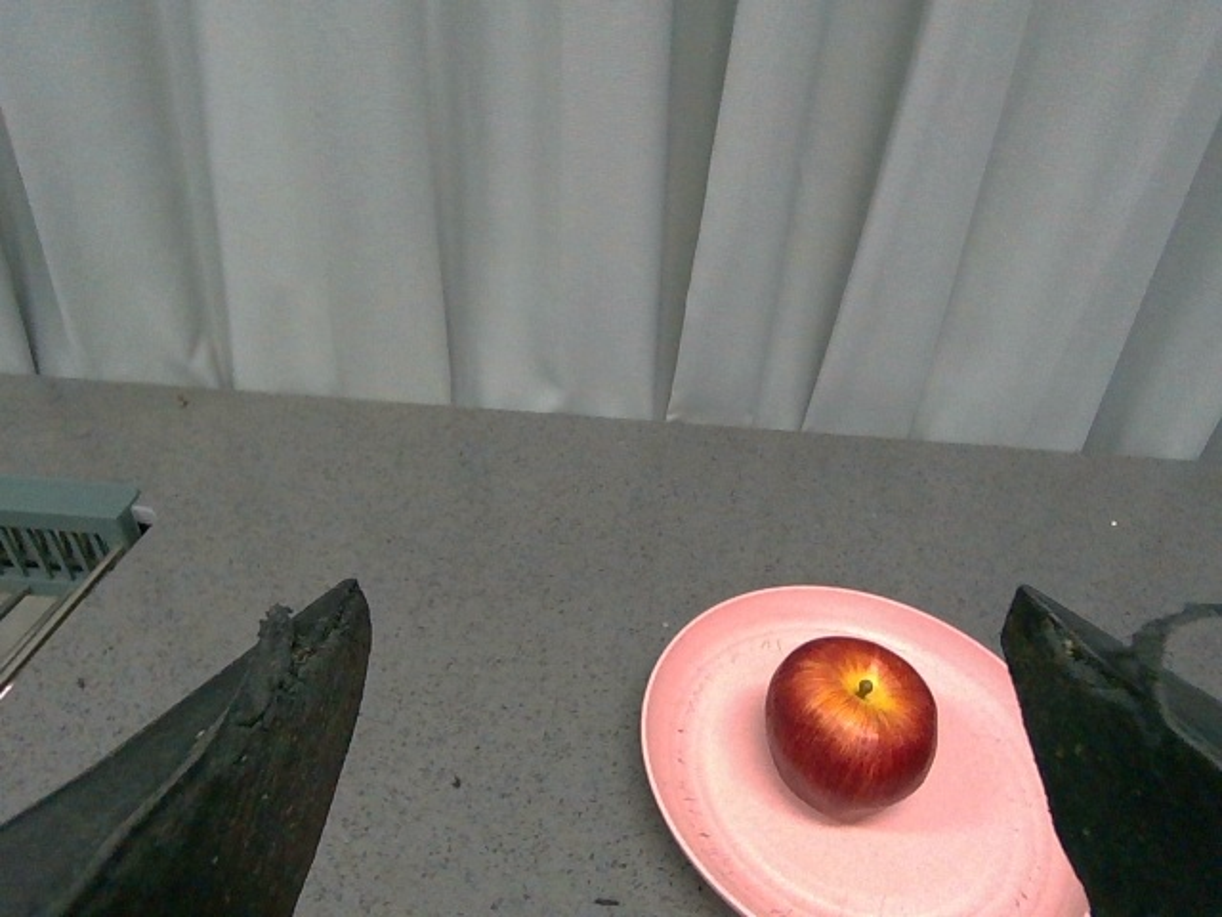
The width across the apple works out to 7.8 cm.
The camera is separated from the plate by 36.9 cm.
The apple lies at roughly 34.9 cm from the camera.
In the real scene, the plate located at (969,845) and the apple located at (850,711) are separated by 10.0 cm, point to point.
